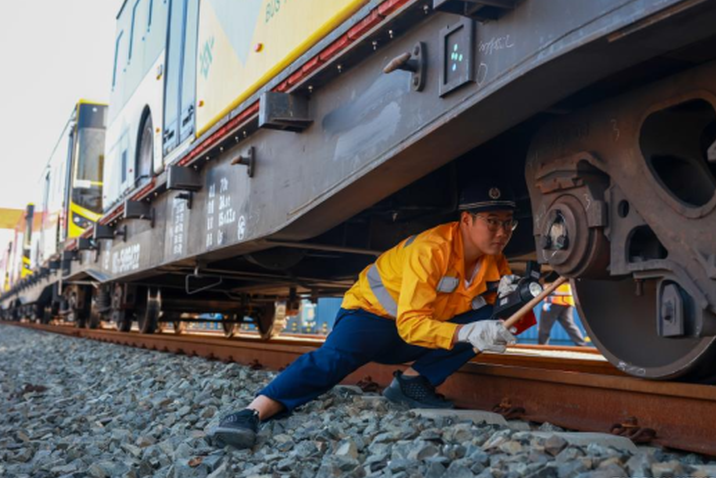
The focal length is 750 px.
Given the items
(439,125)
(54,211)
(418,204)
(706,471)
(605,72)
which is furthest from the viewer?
(54,211)

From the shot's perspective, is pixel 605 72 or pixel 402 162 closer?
pixel 605 72

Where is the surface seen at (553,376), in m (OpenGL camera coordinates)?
(0.82, -0.57, -3.19)

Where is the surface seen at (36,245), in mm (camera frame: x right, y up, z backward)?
(-8375, -181, -19489)

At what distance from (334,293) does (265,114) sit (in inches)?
208

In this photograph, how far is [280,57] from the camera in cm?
422

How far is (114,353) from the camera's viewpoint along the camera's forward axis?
7.74 metres

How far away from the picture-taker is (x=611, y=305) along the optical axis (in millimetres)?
3260

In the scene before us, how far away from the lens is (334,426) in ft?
10.2

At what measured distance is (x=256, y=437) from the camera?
3188mm

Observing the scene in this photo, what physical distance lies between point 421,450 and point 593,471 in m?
0.65

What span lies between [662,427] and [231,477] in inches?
60.8

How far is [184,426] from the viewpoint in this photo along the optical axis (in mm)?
3613

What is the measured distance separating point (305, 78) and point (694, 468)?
2.61 metres

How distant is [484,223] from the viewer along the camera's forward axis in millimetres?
3499

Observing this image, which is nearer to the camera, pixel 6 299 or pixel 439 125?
pixel 439 125

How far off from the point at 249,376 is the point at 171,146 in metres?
2.69

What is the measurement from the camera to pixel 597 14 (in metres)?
2.17

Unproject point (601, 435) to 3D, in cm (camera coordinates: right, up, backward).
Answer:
(82, -66, -255)

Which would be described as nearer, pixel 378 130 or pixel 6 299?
pixel 378 130

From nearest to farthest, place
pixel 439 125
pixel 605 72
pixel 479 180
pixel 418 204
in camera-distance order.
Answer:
pixel 605 72 < pixel 439 125 < pixel 479 180 < pixel 418 204

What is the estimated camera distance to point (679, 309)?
251 cm

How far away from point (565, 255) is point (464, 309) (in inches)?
35.2
